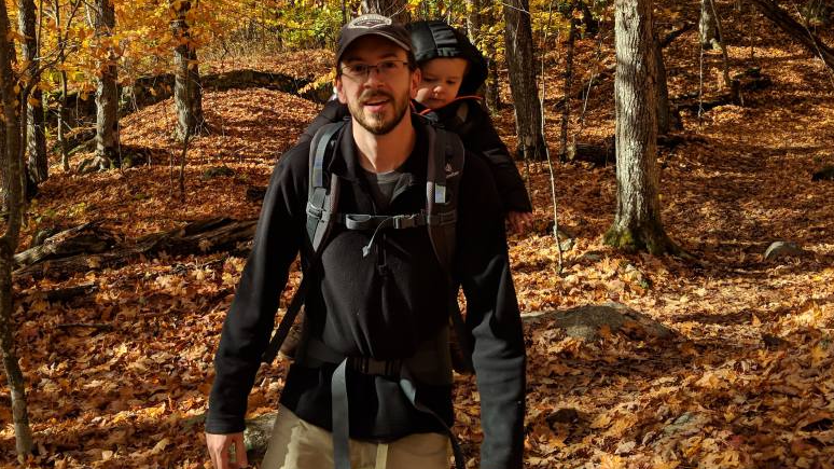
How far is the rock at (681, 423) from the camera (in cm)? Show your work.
Opposite edges: (663, 432), (704, 417)
Real span ≈ 26.8 cm
Apparent span = √((704 - 663)² + (432 - 417)²) = 44 px
Focal length ≈ 800 px
Depth = focal length × real span / apparent span = 800 × 26.8 / 44 = 487.3 cm
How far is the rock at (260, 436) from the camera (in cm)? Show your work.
Opposite edges: (263, 413), (249, 463)
Real span ≈ 33.9 cm
Apparent span = √((263 - 249)² + (463 - 413)²) = 52 px
Depth = focal length × real span / apparent span = 800 × 33.9 / 52 = 521.5 cm
